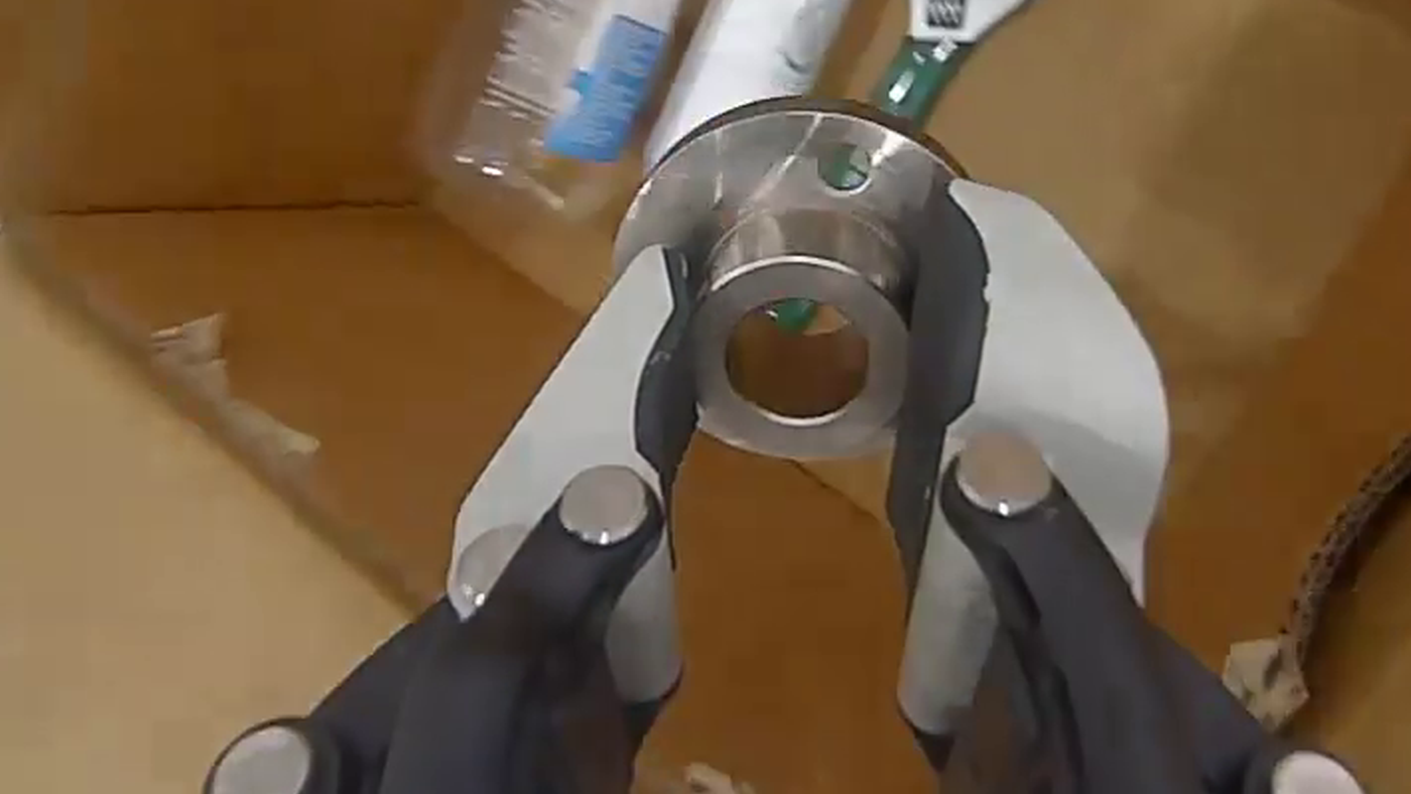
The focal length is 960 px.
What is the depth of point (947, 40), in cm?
29.3
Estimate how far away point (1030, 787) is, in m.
0.068
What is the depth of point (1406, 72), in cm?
25.7
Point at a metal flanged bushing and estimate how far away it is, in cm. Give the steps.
Position in the image: (792, 207)
Edges: (732, 444), (809, 103)
Apparent size = √((809 - 732)² + (444 - 103)²) = 350 px
Real size ≈ 5.0 cm
Distance from the camera = focal length · real size / apparent size = 960 · 5.0 / 350 = 13.7 cm
